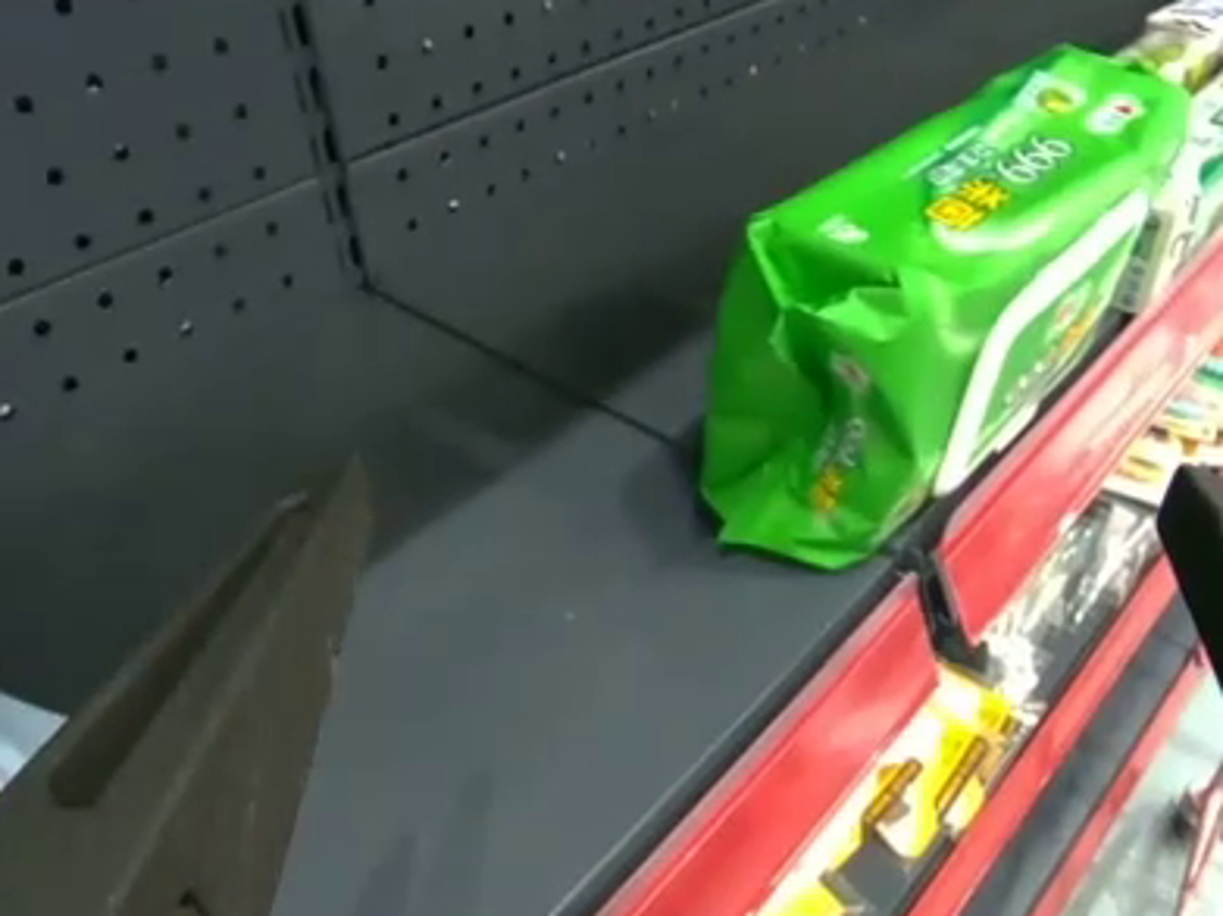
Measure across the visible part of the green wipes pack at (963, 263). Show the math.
True size ≈ 21.3 cm
Edge pixels: (705, 470), (1181, 90)
Size in pixels = √((1181 - 705)² + (470 - 90)²) = 609 px
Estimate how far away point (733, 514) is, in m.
0.332
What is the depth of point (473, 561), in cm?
34.7
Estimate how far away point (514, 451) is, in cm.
38.9
